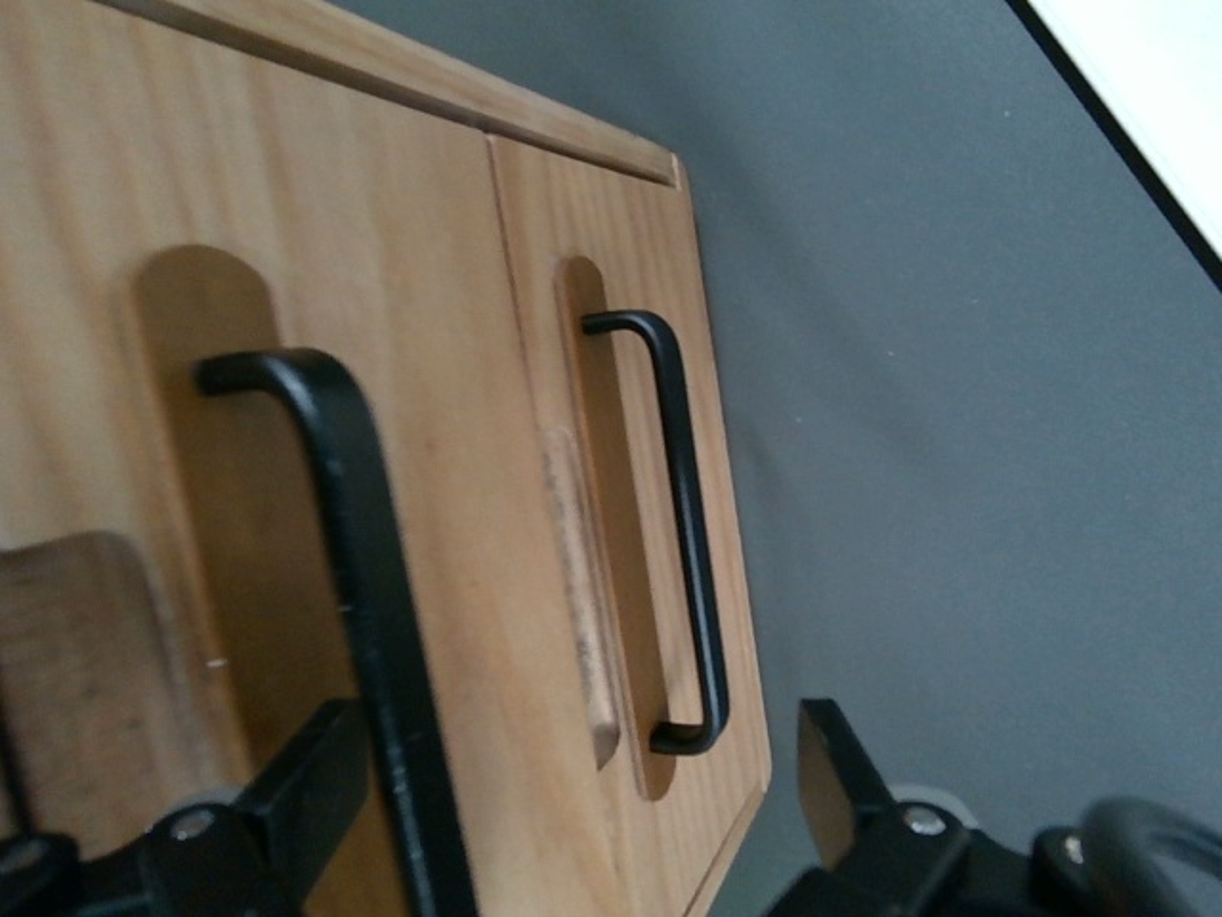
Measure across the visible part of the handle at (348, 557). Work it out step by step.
True span ≈ 9.9 cm
Opposite edges: (264, 352), (461, 833)
Span in pixels = sqrt((461 - 264)^2 + (833 - 352)^2) = 520 px
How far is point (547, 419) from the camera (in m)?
0.244
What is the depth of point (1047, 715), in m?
0.343
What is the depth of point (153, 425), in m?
0.135
